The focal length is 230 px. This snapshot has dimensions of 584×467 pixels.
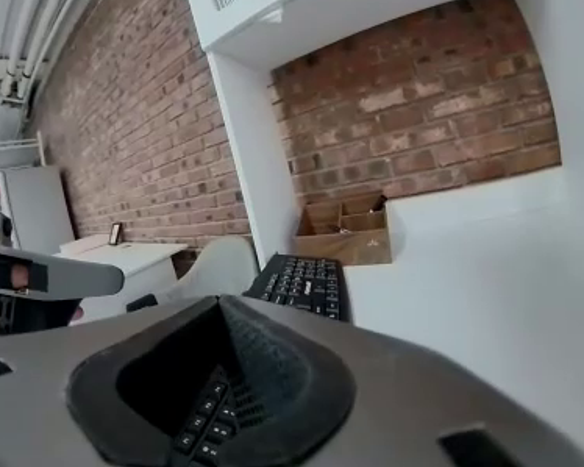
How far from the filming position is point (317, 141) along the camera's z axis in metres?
0.689

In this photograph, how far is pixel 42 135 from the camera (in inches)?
62.27

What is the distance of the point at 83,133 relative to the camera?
118.1 centimetres

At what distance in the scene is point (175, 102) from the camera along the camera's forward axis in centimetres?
81.1

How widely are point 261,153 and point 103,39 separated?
1.457 m

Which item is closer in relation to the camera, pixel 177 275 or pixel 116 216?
pixel 177 275

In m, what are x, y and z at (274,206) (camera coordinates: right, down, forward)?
(-0.042, -0.063, 0.571)

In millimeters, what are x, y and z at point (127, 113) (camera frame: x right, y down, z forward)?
(-861, -629, 939)

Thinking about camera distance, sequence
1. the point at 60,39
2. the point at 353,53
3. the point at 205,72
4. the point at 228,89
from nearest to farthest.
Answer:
the point at 228,89 → the point at 353,53 → the point at 205,72 → the point at 60,39

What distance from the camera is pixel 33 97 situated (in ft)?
4.883

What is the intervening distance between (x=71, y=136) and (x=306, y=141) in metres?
1.998

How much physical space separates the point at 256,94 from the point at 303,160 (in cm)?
25.5

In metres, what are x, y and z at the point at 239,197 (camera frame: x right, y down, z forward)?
(-0.191, -0.131, 0.861)

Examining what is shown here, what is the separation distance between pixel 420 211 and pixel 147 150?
115.2 centimetres

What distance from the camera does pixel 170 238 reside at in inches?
43.23

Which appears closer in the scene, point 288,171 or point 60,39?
point 288,171

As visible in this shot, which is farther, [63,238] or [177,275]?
[63,238]

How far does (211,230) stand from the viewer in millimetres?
968

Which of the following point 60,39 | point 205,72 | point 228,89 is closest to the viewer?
point 228,89

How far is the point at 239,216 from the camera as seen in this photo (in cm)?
89.0

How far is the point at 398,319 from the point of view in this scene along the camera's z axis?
347 millimetres

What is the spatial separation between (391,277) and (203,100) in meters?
0.838

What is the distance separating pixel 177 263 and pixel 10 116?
11.746ft
